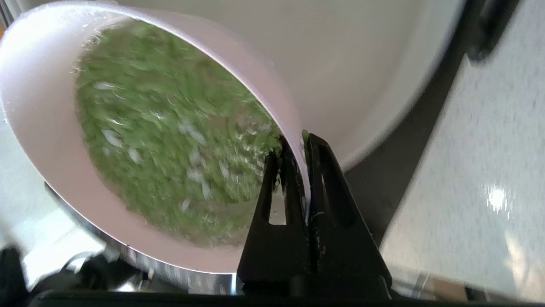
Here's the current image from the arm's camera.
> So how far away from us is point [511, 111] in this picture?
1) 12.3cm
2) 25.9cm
2
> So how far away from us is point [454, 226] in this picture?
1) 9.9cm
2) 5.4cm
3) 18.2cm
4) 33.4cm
4
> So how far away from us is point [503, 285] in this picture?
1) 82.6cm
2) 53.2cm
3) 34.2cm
3
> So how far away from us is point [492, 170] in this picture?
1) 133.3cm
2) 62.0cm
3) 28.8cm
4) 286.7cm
3
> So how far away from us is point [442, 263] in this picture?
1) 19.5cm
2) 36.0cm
2
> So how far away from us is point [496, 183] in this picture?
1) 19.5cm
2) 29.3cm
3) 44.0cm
2
